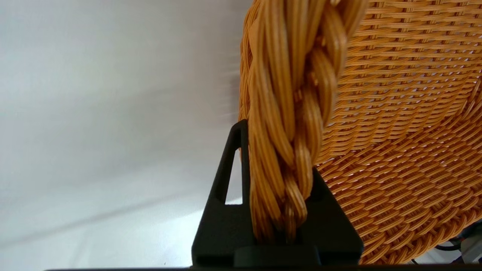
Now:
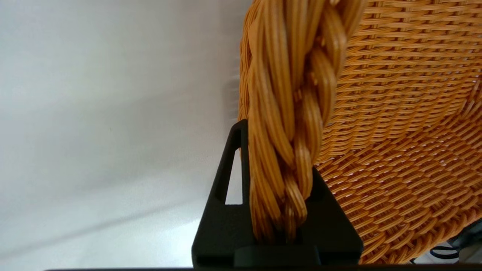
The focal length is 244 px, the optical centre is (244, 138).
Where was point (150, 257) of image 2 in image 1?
[146, 251]
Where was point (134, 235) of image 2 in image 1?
[131, 227]
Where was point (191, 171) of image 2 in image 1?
[189, 163]
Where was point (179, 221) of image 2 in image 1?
[176, 214]
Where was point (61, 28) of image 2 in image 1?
out of view
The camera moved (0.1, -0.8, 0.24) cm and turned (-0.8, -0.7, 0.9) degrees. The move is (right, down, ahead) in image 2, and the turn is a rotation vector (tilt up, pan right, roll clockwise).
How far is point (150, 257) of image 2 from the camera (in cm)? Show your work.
In image 1: (146, 251)
Lens distortion: small
Without the rotation = (146, 251) rotated by (0.8, 0.7, -0.9) degrees = (152, 248)
Disparity in y = 248 − 257 = -9 px, too small to triangulate
Depth by eye ≈ 23.5 cm
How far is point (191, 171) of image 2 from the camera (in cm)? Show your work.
In image 1: (189, 163)
Lens distortion: small
Without the rotation = (189, 163) rotated by (0.8, 0.7, -0.9) degrees = (193, 160)
Disparity in y = 160 − 171 = -11 px
Pixels from centre = 160 − 138 = 22 px
Depth = (focal length × move down − pixels from centre × move ahead) ÷ disparity = (244 × (-0.8) − 22 × 0.24) ÷ (-11) = (-195.2 − 5.28) ÷ (-11) = -200.48 ÷ (-11) = 18.2 cm
